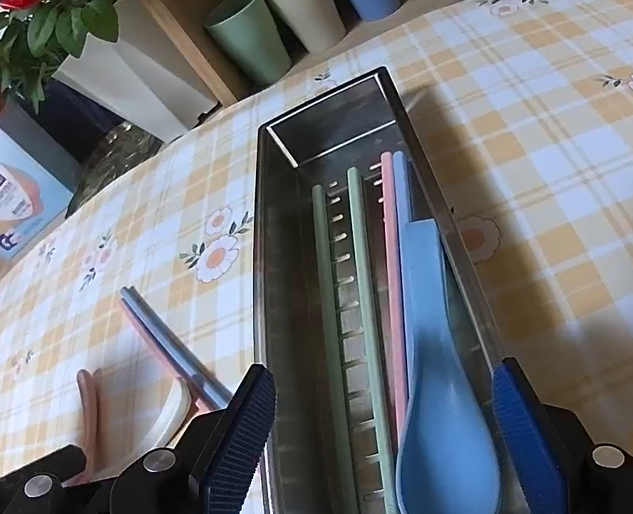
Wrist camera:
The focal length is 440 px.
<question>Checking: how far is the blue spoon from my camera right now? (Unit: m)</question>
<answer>about 0.143 m</answer>
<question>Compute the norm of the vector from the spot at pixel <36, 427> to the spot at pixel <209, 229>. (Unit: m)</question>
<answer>about 0.251 m</answer>
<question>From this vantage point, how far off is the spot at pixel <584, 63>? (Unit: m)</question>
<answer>about 0.242 m</answer>
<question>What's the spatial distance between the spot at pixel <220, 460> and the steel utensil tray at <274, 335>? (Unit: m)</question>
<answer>about 0.111 m</answer>
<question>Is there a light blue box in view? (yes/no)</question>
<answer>yes</answer>
